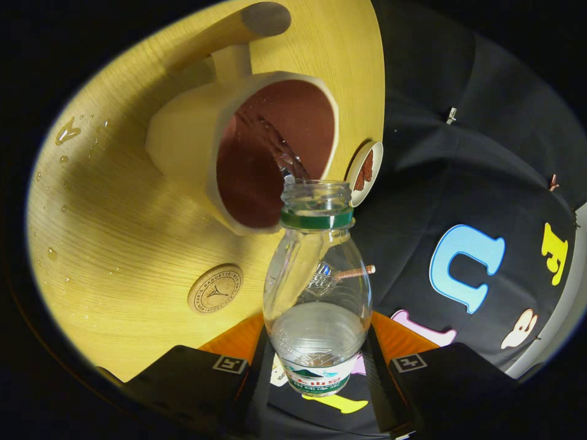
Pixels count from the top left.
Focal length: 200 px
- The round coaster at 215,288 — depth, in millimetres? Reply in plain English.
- From where the picture was taken, the round coaster at 215,288 is about 236 mm away.
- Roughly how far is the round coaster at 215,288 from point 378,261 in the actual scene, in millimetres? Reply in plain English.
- The estimated distance from point 378,261 to the round coaster at 215,288 is 491 mm.
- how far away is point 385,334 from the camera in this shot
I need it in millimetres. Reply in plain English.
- The camera is separated from point 385,334 by 85 mm.
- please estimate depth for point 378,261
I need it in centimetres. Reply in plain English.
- Point 378,261 has a depth from the camera of 56.2 cm.
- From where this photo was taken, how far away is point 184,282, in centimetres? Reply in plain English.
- The camera sees point 184,282 at a depth of 19.2 cm.
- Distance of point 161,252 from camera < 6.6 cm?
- no
